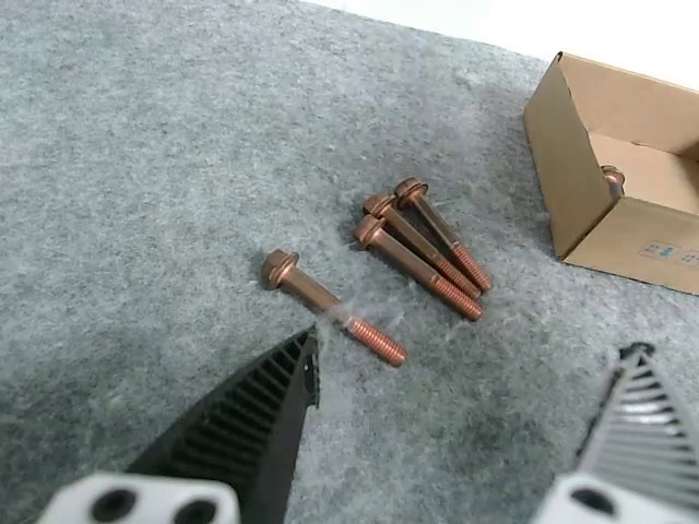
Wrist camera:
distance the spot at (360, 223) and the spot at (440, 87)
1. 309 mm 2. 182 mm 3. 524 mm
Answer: 2.
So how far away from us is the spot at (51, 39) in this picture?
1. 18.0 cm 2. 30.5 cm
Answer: 2.
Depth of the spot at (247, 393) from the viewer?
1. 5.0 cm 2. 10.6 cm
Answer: 2.
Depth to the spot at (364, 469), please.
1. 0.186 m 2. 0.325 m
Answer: 1.
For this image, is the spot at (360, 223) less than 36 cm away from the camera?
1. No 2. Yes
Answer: 2.
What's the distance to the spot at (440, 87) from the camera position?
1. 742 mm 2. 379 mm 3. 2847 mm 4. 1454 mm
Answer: 2.
